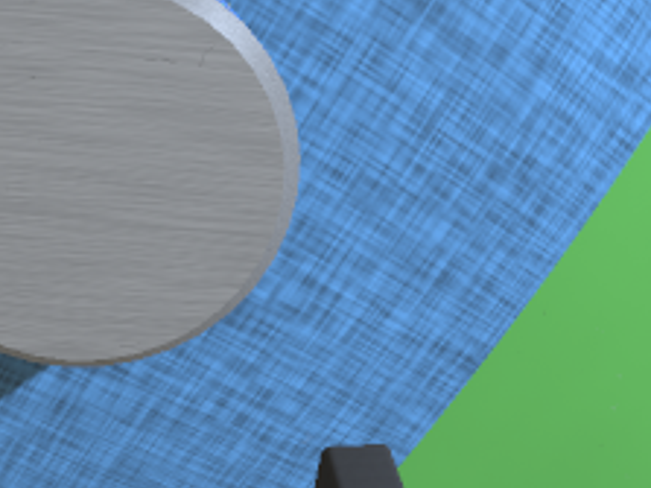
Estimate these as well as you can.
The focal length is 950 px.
From the camera's point of view, which is nearer: the spot at (188, 387) or the spot at (246, 258)? Answer in a sentence.
=> The spot at (246, 258) is closer to the camera.
Is distance camera to the spot at (483, 97) smaller than 41 centimetres?
=> Yes.
Say whether the can @ (83, 156) is located less than 10 centimetres from the camera that shot this.
=> No.
How far do you reckon the spot at (188, 387) is from the can @ (83, 156)? Answer in a sentence.
=> It comes to 8.6 centimetres.
What is the distance between the camera and the spot at (348, 179)? Tell me briefly.
=> Somewhere near 22.5 centimetres.
what is distance of the spot at (415, 346) to the camera
Answer in a sentence.
=> It's 25.0 centimetres away.
How far apart, point to point, are the spot at (483, 97) and the spot at (415, 346)? Answer in a sentence.
=> My estimate is 6.7 centimetres.
